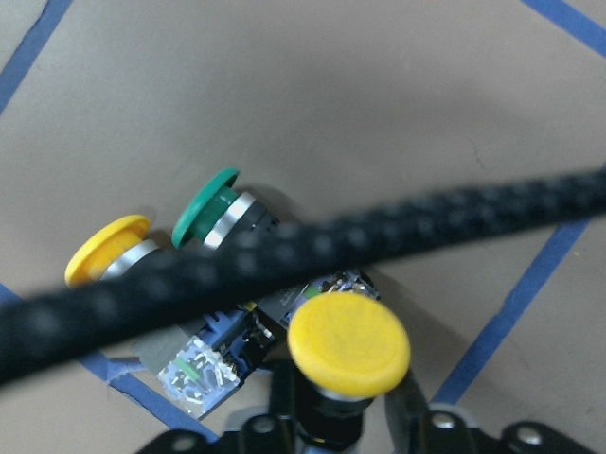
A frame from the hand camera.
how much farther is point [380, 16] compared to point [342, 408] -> 5.1 centimetres
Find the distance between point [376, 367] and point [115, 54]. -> 17.1 centimetres
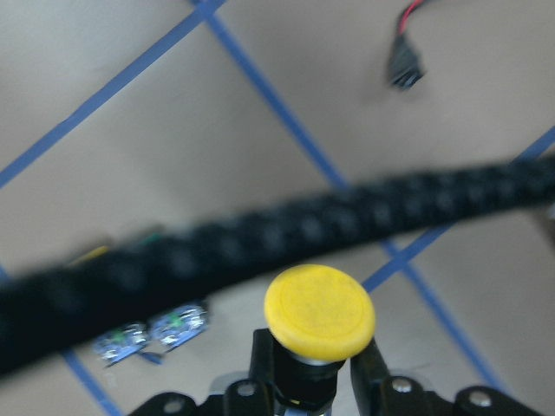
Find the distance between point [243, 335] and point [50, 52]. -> 25.2 centimetres
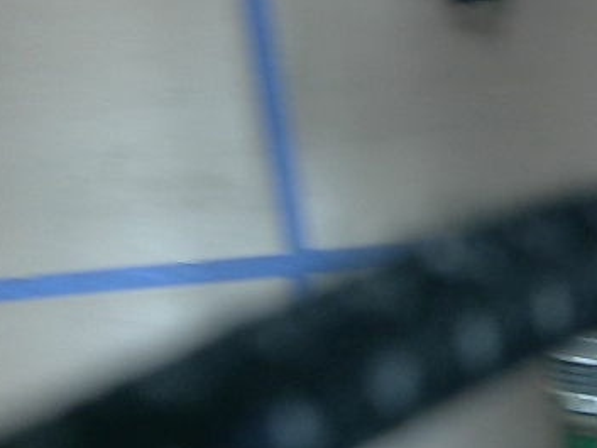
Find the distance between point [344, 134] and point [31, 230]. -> 13.9 centimetres
